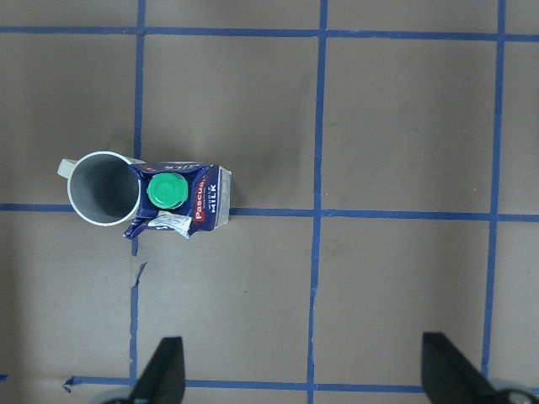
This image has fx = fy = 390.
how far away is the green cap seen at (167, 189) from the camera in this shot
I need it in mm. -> Estimated at 332 millimetres.
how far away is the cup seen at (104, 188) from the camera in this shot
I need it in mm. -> Estimated at 511 millimetres.
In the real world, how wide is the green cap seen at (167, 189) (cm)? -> It measures about 3.5 centimetres.
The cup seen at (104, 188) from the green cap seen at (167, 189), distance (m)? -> Just about 0.221 metres.
